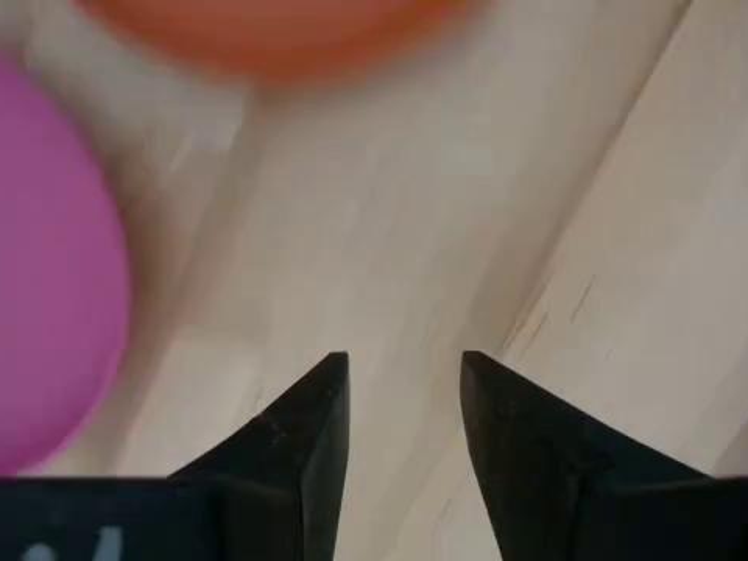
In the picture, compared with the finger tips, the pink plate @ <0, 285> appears higher.
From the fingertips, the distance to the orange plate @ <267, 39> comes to 0.154 m.
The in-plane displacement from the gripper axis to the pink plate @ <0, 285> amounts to 0.176 m left and 0.025 m down.
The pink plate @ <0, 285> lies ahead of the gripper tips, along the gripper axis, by 0.118 m.
